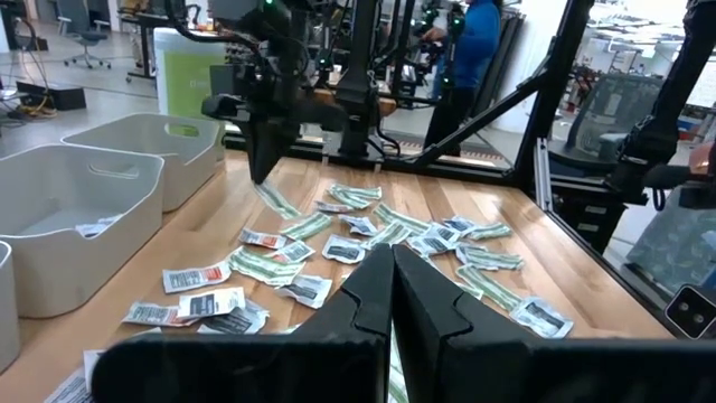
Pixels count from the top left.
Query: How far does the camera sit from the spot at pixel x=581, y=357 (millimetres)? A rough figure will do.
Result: 34mm
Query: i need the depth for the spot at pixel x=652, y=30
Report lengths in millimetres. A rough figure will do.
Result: 2817mm
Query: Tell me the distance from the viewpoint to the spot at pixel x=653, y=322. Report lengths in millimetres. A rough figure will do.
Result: 402mm
